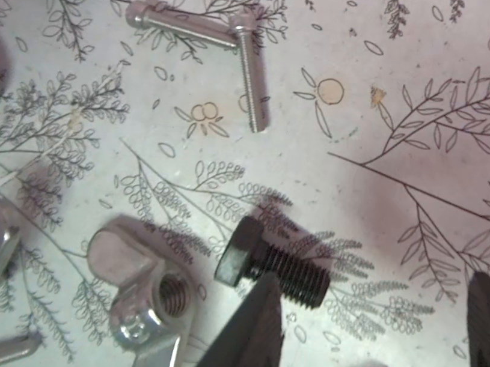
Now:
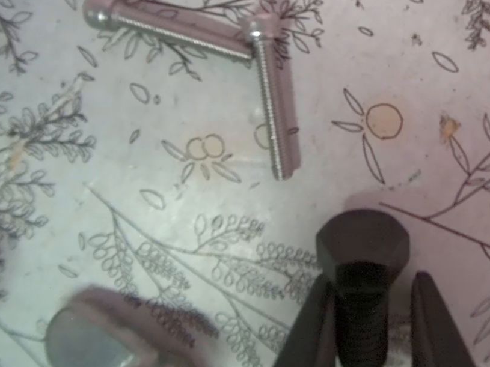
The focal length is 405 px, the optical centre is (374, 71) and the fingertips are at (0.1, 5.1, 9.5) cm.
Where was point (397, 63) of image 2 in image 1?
[339, 49]
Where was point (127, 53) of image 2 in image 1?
[153, 45]
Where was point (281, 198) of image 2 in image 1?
[257, 149]
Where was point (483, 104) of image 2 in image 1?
[402, 78]
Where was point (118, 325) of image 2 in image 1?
[138, 242]
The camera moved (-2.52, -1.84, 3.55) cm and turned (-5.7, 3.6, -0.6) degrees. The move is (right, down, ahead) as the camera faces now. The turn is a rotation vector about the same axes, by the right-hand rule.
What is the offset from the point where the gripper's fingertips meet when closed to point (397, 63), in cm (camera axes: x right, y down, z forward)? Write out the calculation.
In image 1: (339, 49)
Lens distortion: small
Without the rotation = (339, 49) rotated by (5.7, -3.6, 0.6) degrees = (313, 7)
Disparity in x = 313 − 397 = -84 px
Pixels from centre = 313 − 374 = -61 px
Depth = (focal length × move right − pixels from centre × move ahead) ÷ disparity = (405 × (-2.52) − (-61) × 3.55) ÷ (-84) = (-1020.6 − (-216.55)) ÷ (-84) = -804.05 ÷ (-84) = 9.6 cm
Right of the camera = (x − centre x) × depth ÷ focal length = (397 − 374) × 9.6 ÷ 405 = 0.5 cm
Down from the camera = (y − centre y) × depth ÷ focal length = (63 − 71) × 9.6 ÷ 405 = -0.2 cm
Offset = (right, down, depth) − fingertips = (0.5, -0.2, 9.6) − (0.1, 5.1, 9.5) = (0.4, -5.3, 0.1) cm
Between the fingers? no
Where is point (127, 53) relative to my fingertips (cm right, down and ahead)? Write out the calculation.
In image 1: (153, 45)
Lens distortion: small
Without the rotation = (153, 45) rotated by (5.7, -3.6, 0.6) degrees = (116, 0)
Disparity in y = 0 − 53 = -53 px
Pixels from centre = 0 − 71 = -71 px
Depth = (focal length × move down − pixels from centre × move ahead) ÷ disparity = (405 × (-1.84) − (-71) × 3.55) ÷ (-53) = (-745.2 − (-252.05)) ÷ (-53) = -493.15 ÷ (-53) = 9.3 cm
Right of the camera = (x − centre x) × depth ÷ focal length = (127 − 374) × 9.3 ÷ 405 = -5.7 cm
Down from the camera = (y − centre y) × depth ÷ focal length = (53 − 71) × 9.3 ÷ 405 = -0.4 cm
Offset = (right, down, depth) − fingertips = (-5.7, -0.4, 9.3) − (0.1, 5.1, 9.5) = (-5.8, -5.5, -0.2) cm
Between the fingers? no
